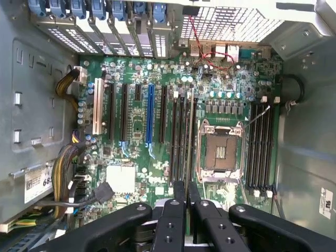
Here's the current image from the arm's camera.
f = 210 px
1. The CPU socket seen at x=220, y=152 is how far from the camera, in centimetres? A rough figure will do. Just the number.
33
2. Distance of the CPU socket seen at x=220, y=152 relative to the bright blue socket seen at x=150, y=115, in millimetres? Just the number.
126
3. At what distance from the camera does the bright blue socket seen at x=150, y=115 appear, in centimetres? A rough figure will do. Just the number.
32
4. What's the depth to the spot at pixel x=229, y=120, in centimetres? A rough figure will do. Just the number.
33
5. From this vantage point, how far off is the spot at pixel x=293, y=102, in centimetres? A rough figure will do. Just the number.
30
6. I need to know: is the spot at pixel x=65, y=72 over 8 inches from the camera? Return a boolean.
True
